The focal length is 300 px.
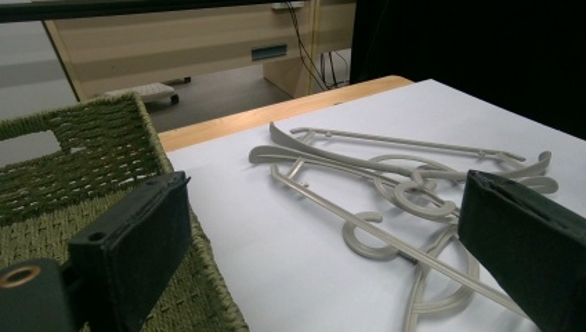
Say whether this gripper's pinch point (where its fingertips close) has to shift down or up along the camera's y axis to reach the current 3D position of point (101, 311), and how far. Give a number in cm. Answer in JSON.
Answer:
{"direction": "down", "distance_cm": 2.2}

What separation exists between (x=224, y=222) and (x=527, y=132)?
52.6 centimetres

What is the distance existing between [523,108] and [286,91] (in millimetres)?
1366

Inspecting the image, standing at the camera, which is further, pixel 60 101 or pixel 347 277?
pixel 60 101

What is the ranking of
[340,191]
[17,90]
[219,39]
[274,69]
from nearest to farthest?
[340,191], [17,90], [219,39], [274,69]

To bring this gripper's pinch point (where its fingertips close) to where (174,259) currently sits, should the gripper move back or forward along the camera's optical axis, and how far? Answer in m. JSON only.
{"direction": "back", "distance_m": 0.030}

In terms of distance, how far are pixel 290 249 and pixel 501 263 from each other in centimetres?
24.6

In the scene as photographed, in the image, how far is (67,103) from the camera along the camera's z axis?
3.854 ft

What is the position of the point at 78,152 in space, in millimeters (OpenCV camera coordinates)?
(-233, -14, 321)

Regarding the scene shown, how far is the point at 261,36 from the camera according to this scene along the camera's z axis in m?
1.527

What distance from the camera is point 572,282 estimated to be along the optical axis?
60 millimetres

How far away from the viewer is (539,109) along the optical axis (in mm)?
945

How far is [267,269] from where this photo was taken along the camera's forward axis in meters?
0.289

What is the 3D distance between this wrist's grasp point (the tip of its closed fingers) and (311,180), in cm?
28.5

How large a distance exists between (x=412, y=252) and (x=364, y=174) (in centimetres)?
12.8

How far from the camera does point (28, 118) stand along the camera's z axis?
281 mm

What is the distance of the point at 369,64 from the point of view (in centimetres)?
148.2

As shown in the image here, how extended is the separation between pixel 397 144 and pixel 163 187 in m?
0.442

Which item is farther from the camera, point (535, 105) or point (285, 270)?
point (535, 105)

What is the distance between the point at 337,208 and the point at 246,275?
11.6 centimetres

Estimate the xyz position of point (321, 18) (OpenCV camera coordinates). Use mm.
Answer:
(153, -812, 1647)

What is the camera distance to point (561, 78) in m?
0.878

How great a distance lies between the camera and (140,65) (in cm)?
128.9

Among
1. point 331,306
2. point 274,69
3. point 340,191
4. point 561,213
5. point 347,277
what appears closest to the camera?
point 561,213

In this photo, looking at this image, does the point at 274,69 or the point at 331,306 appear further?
the point at 274,69

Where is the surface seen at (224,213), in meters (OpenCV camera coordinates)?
(-0.079, 0.055, 0.345)

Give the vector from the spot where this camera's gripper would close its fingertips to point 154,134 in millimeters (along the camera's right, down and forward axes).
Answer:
(-128, -34, 141)
